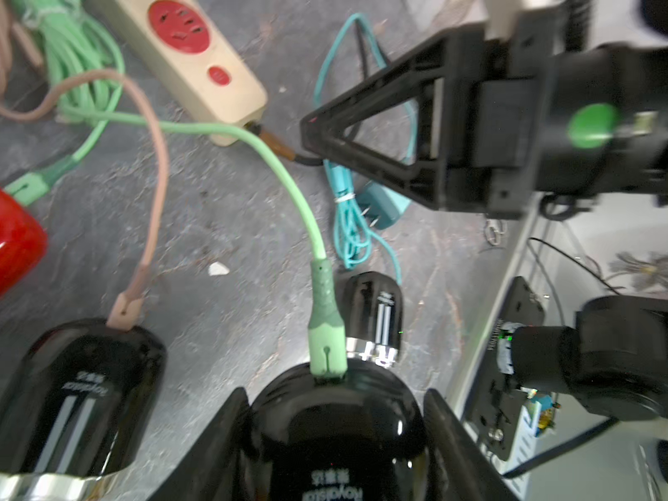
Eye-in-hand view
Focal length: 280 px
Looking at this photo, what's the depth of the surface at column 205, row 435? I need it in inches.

Roughly 2.6 inches from the viewpoint.

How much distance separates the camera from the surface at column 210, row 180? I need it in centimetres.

About 20.4 centimetres.

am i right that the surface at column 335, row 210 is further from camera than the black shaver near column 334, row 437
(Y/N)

Y

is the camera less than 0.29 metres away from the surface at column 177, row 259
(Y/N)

Y

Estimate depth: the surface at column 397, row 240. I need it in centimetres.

Around 28.9 centimetres.

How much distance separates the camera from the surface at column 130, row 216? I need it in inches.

6.9 inches or so.

